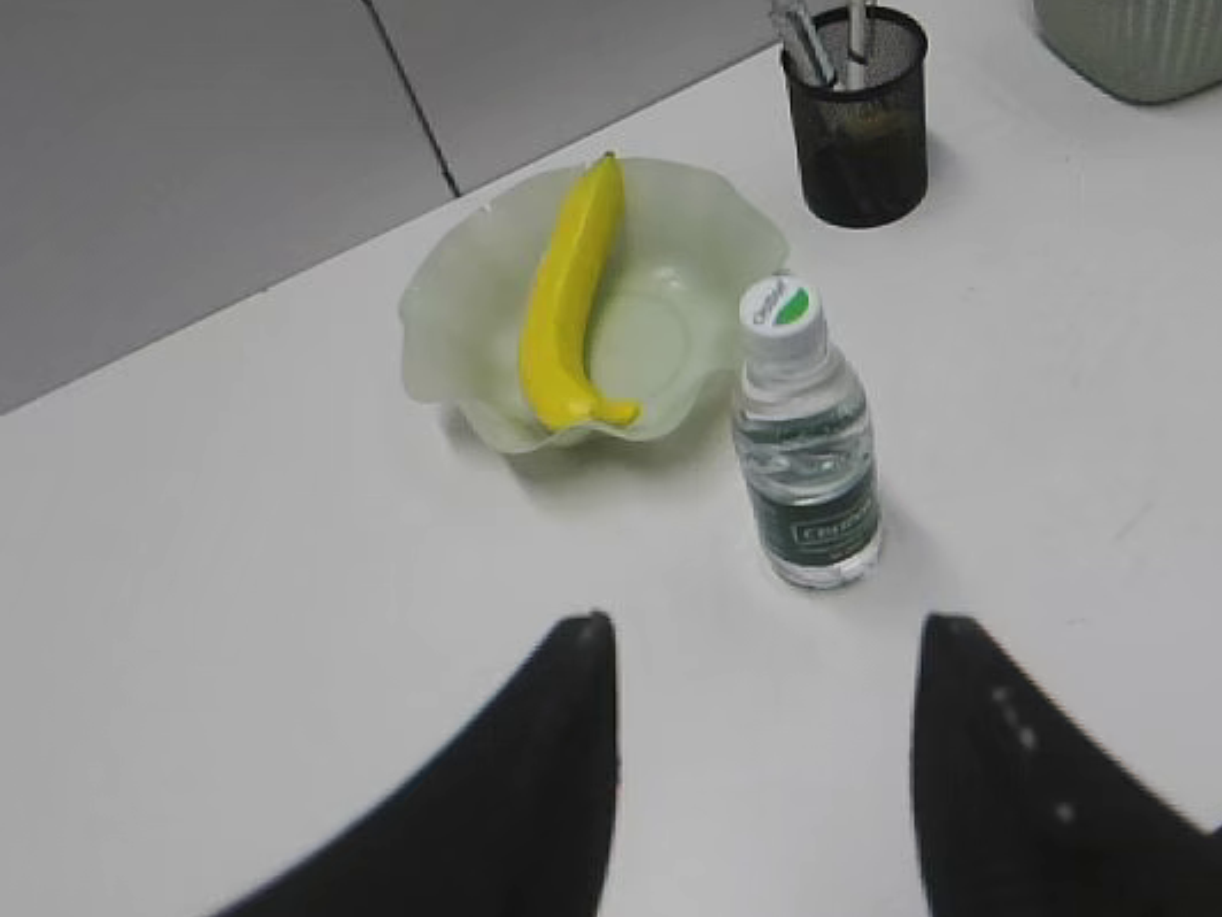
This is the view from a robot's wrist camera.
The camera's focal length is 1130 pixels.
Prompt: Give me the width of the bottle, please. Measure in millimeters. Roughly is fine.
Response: About 56 millimeters.

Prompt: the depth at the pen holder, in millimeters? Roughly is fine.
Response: About 639 millimeters.

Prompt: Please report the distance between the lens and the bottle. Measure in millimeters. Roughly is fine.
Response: About 447 millimeters.

